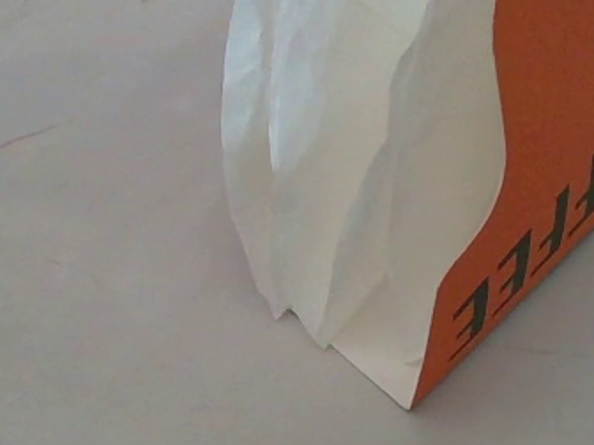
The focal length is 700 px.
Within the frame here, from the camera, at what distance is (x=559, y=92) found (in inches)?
5.48

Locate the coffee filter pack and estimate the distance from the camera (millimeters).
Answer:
(432,115), 133 millimeters

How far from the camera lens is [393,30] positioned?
0.434 feet

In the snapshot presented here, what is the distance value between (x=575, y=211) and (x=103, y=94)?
7.02 inches

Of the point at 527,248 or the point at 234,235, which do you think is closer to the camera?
the point at 527,248

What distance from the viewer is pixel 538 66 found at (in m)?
0.130

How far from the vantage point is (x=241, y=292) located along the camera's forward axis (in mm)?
195

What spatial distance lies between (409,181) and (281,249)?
3.9 cm

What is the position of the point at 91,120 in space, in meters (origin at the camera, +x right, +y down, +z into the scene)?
(-0.076, -0.037, 0.258)

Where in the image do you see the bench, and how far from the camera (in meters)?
(78, 203), 0.230 meters

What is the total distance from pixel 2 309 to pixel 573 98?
164mm

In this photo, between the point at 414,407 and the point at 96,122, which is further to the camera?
the point at 96,122

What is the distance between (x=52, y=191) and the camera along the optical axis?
0.773 ft

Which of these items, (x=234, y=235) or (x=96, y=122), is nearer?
(x=234, y=235)

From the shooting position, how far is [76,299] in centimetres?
20.2

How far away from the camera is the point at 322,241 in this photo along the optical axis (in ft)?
0.519

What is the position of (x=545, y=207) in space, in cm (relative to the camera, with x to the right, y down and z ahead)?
(5.4, -0.3, 15.3)

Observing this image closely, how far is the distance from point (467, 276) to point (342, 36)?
5.4 centimetres

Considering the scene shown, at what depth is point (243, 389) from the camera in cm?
17.4
